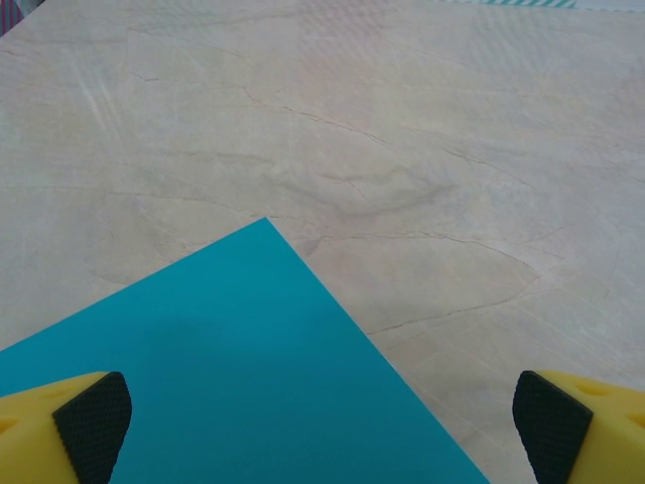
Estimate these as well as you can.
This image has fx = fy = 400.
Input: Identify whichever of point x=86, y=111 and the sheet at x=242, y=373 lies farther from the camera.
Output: point x=86, y=111
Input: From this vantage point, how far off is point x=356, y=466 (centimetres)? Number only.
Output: 12.9
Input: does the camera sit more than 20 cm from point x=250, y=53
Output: yep
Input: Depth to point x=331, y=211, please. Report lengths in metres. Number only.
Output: 0.198
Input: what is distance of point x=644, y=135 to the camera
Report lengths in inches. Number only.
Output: 9.4
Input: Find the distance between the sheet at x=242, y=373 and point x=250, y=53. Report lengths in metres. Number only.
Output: 0.240
